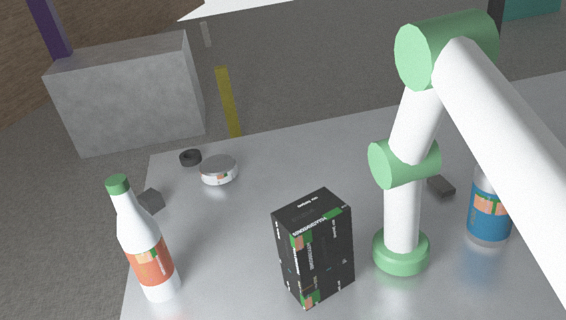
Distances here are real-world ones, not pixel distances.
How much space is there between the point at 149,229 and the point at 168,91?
175.2 centimetres

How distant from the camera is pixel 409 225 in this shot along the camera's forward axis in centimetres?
62.4

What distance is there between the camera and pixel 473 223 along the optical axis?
0.682 m

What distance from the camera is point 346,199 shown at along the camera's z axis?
83.8 cm

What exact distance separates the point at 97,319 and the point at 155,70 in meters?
1.262

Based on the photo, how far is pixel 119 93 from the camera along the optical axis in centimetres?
221.0

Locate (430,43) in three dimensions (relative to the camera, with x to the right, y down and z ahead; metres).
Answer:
(0.139, -0.110, 0.392)

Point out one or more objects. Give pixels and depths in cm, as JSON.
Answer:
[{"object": "bottle", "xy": [143, 243], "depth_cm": 61.5}, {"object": "can", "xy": [218, 169], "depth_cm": 92.5}, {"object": "box", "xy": [315, 246], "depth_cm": 57.7}, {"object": "block", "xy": [441, 186], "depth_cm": 80.7}]

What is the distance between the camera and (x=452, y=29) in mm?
398

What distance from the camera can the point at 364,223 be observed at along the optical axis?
77.3cm

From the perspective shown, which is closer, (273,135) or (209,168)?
(209,168)

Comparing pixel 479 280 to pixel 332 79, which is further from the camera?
pixel 332 79

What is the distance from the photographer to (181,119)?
2.352 m

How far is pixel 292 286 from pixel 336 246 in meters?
0.104

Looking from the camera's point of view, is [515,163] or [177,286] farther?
[177,286]

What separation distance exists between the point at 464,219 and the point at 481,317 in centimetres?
20.3

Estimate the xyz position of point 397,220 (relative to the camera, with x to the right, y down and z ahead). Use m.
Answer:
(0.170, 0.090, 0.621)

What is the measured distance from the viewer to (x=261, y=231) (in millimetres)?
794
